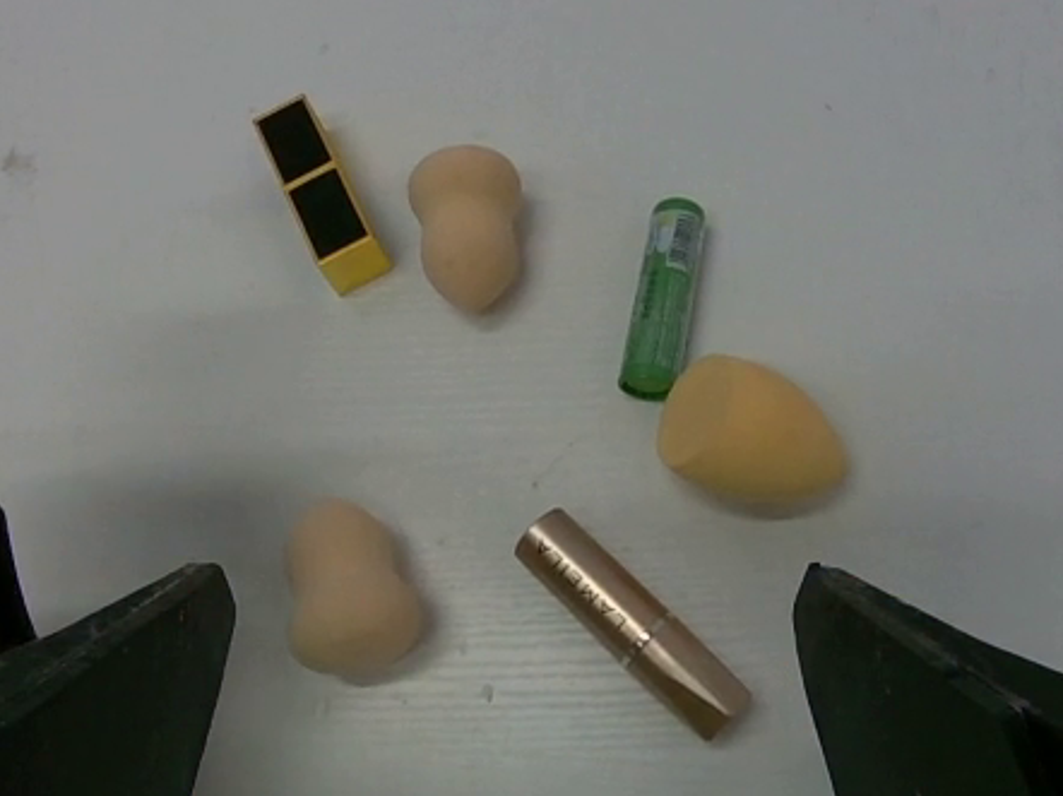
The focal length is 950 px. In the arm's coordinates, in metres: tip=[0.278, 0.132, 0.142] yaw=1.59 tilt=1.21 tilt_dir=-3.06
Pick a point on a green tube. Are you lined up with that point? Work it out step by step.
Green tube: at (660, 299)
Going straight down, the gripper lands at: (604, 686)
Offset right in the image: about 0.024 m
Offset up in the image: about 0.118 m
Image right, in the arm's axes = (cos(yaw), sin(yaw)) = (cos(1.59), sin(1.59)) = (-0.019, 1.000)
Image up, in the arm's axes = (-sin(yaw), cos(yaw)) = (-1.000, -0.019)
Move = offset right * image right + offset up * image up = 0.024 * (-0.019, 1.000) + 0.118 * (-1.000, -0.019) = (-0.118, 0.022) m
Goal = tip + move = (0.278, 0.132) + (-0.118, 0.022) = (0.160, 0.154) m
Length of the move = sqrt((-0.118)^2 + 0.022^2) = 0.120 m
Lined up (within 0.02 m)? 0.120 >= 0.02, so no
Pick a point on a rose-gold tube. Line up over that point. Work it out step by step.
Rose-gold tube: at (631, 624)
Going straight down, the gripper lands at: (604, 686)
Offset right in the image: about 0.010 m
Offset up in the image: about 0.015 m
Image right, in the arm's axes = (cos(yaw), sin(yaw)) = (cos(1.59), sin(1.59)) = (-0.019, 1.000)
Image up, in the arm's axes = (-sin(yaw), cos(yaw)) = (-1.000, -0.019)
Move = offset right * image right + offset up * image up = 0.010 * (-0.019, 1.000) + 0.015 * (-1.000, -0.019) = (-0.015, 0.010) m
Goal = tip + move = (0.278, 0.132) + (-0.015, 0.010) = (0.263, 0.142) m
Length of the move = sqrt((-0.015)^2 + 0.010^2) = 0.018 m
Lined up to begin with (within 0.02 m)? 0.018 < 0.02, so yes
